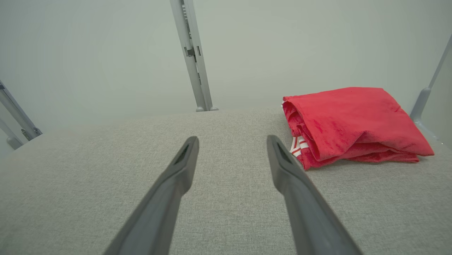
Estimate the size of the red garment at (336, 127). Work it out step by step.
True size ≈ 19.7 cm
Edges: (291, 131), (413, 122)
Size in pixels = √((413 − 291)² + (131 − 122)²) = 122 px
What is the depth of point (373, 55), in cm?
62.2
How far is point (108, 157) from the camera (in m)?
0.357
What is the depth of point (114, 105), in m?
0.865
